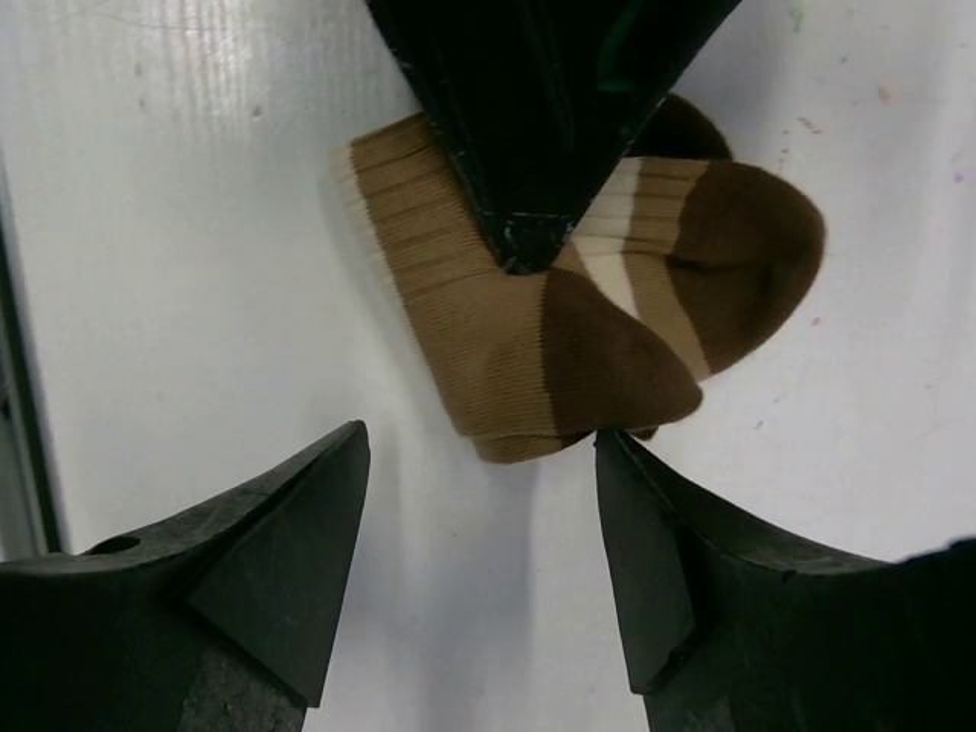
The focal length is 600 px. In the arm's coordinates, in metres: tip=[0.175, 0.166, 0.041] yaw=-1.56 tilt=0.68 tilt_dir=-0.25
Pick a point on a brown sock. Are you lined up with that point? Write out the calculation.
Brown sock: at (693, 255)
Spot straight below the gripper: (479, 437)
Gap right in the picture ≈ 0.065 m
Gap up in the picture ≈ 0.043 m
Picture right, in the arm's axes = (cos(yaw), sin(yaw)) = (cos(-1.56), sin(-1.56)) = (0.011, -1.000)
Picture up, in the arm's axes = (-sin(yaw), cos(yaw)) = (1.000, 0.011)
Move = gap right × picture right + gap up × picture up = 0.065 × (0.011, -1.000) + 0.043 × (1.000, 0.011) = (0.044, -0.065) m
Target = tip + move = (0.175, 0.166) + (0.044, -0.065) = (0.219, 0.101) m
Distance to move = √(0.044² + (-0.065)²) = 0.078 m
Lined up (within 0.02 m)? 0.078 ≥ 0.02, so no
